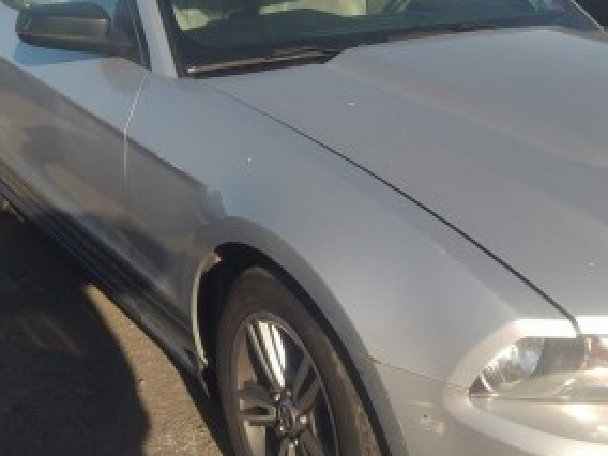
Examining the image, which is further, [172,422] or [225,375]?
[172,422]

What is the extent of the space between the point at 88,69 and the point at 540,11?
1613 millimetres

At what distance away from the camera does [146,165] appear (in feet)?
9.17

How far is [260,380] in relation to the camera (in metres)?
2.54

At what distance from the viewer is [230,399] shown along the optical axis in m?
2.67

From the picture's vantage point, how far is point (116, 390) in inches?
132

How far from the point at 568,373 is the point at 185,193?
1186mm

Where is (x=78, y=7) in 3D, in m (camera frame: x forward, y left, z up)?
(3.05, 0.69, 0.68)

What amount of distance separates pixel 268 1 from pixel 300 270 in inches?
50.0

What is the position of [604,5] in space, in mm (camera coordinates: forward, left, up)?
(5519, -1750, 1297)

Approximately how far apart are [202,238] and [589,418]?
44.8 inches

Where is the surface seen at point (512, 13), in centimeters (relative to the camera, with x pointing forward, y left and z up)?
(344, -75, 77)

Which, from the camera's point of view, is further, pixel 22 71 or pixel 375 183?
pixel 22 71

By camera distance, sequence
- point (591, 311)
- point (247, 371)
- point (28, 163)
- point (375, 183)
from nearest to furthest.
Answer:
point (591, 311)
point (375, 183)
point (247, 371)
point (28, 163)

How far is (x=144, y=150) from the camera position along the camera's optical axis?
280cm

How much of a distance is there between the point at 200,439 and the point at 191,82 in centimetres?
112

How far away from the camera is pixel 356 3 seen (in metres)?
3.35

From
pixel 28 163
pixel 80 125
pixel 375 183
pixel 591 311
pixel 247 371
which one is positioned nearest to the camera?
pixel 591 311

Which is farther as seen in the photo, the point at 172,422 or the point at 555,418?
the point at 172,422

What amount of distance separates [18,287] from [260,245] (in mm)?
2106

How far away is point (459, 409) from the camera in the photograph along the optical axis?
6.11 feet

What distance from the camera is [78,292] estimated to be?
4053 millimetres

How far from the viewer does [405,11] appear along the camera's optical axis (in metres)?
3.32
